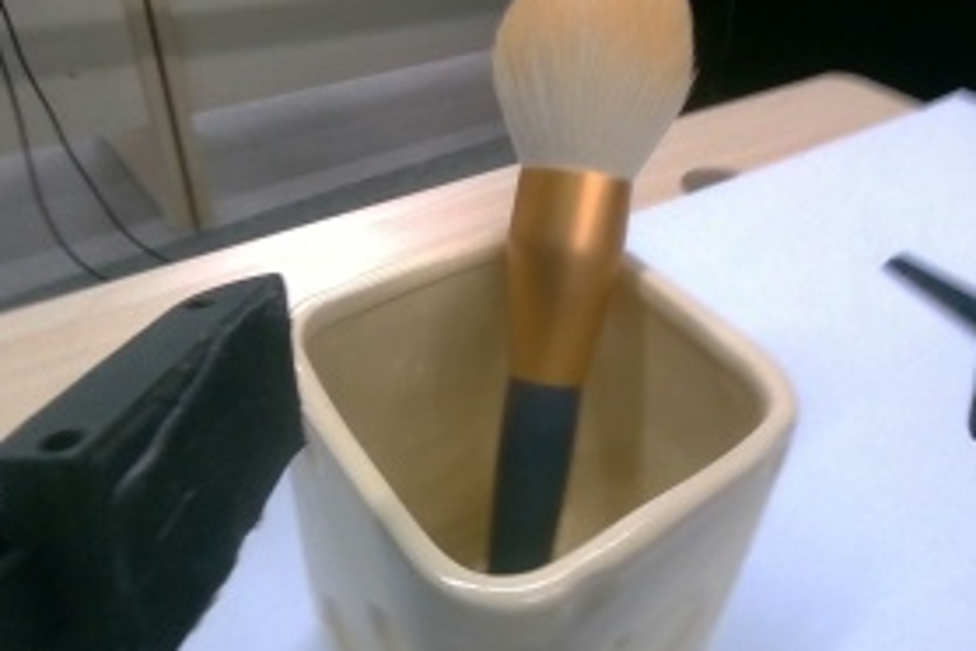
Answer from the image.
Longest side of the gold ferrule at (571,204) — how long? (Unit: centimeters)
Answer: 4.5 cm
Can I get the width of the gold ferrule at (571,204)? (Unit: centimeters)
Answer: 2.3 cm
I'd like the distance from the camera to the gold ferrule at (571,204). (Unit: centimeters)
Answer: 15.7 cm
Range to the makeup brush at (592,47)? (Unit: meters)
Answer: 0.147 m
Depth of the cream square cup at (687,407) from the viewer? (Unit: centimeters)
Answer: 17.1 cm
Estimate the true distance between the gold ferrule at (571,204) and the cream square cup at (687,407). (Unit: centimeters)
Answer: 5.4 cm
